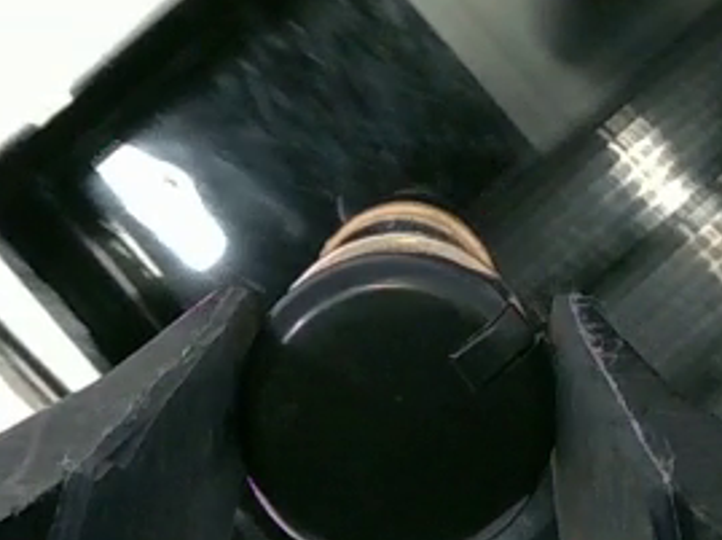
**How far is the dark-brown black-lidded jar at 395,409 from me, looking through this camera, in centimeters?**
13.5 centimeters.

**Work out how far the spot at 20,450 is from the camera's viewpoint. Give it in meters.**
0.093 meters.

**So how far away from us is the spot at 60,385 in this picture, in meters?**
0.315 meters.

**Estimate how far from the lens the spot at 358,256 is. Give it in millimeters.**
140 millimeters.

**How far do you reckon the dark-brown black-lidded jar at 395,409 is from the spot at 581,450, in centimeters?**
2.9 centimeters.

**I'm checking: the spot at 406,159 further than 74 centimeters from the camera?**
No.

